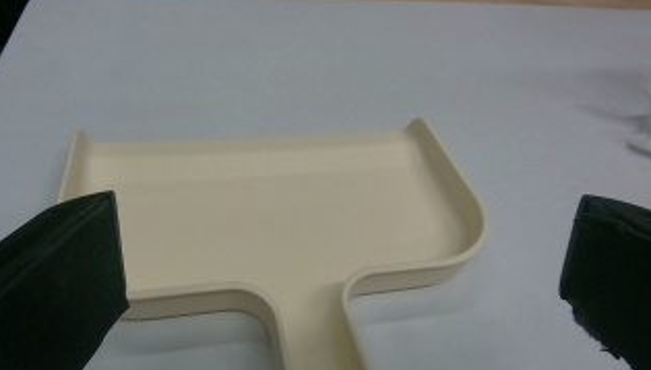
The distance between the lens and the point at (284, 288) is 175 millimetres.
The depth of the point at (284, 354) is 147 millimetres.
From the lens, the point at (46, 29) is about 298 millimetres away.
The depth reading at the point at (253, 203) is 206 millimetres.
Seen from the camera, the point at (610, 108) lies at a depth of 322 millimetres.
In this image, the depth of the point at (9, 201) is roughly 188 millimetres.
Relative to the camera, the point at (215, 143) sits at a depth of 228 millimetres.
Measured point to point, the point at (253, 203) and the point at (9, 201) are 107 millimetres apart.
